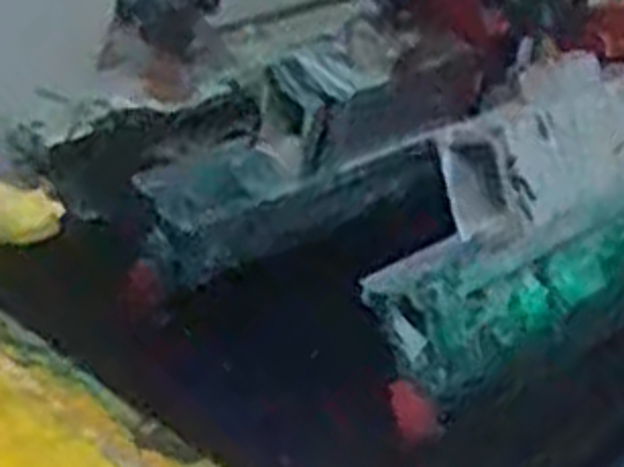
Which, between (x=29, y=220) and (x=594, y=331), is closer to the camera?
(x=594, y=331)

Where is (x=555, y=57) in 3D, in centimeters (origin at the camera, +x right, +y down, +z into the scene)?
(8.5, -6.1, 47.8)

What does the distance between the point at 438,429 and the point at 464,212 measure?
0.08 meters

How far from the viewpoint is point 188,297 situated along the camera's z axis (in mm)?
554

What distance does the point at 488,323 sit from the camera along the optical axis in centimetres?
45.2

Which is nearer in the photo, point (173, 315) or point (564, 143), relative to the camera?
point (564, 143)

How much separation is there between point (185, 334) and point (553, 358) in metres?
0.15

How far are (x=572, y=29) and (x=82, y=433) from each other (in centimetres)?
21.7

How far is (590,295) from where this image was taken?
1.598 feet

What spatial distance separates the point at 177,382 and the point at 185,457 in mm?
92

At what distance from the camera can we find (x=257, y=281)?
0.56 m

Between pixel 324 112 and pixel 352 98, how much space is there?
0.042 feet

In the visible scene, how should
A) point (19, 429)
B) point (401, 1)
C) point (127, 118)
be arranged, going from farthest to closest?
1. point (127, 118)
2. point (401, 1)
3. point (19, 429)

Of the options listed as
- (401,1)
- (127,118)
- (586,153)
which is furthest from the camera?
(127,118)

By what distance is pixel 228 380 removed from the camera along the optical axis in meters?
0.56

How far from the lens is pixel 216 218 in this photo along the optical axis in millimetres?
536

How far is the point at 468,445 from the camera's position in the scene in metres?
0.47

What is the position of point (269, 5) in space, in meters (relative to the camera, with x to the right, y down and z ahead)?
(-0.023, -0.126, 0.767)

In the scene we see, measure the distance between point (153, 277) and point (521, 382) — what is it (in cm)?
15.5

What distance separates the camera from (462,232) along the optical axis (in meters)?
0.47

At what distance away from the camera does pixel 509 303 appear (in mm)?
456

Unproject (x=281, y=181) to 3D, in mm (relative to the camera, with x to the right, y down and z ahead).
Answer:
(-12, -20, 543)

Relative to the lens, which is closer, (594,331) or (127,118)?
(594,331)
